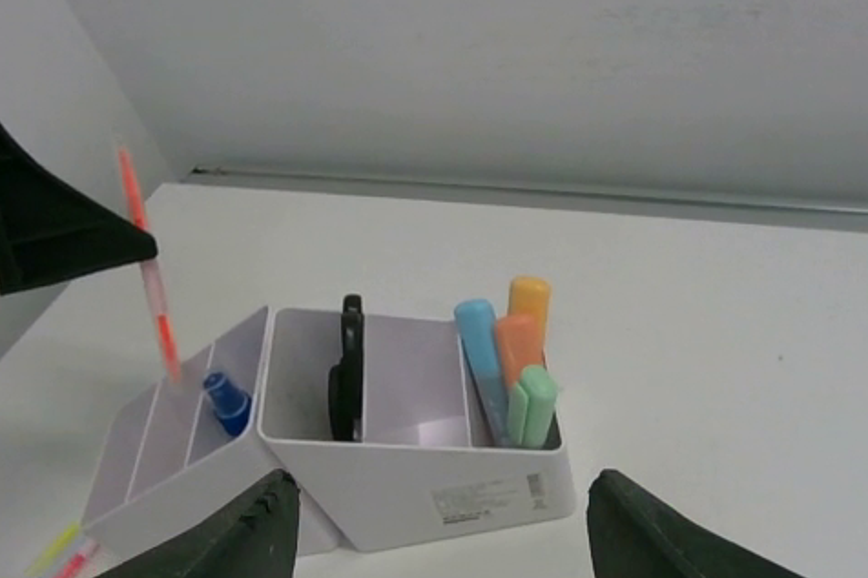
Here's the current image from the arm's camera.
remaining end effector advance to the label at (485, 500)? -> 0.138 meters ahead.
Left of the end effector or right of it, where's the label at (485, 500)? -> Hmm, right.
